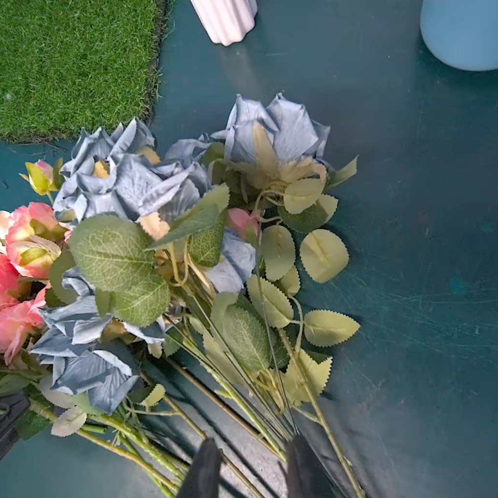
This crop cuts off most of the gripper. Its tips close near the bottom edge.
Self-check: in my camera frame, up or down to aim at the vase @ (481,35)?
up

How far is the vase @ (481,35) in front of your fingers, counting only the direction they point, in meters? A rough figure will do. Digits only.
0.22

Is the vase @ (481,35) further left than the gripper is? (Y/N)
N

